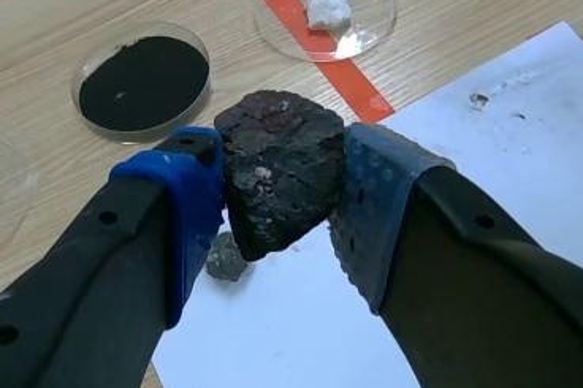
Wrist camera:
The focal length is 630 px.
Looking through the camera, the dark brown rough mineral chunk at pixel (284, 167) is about 13.9 centimeters away.
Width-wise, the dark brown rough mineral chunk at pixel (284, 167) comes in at 2.7 centimeters.
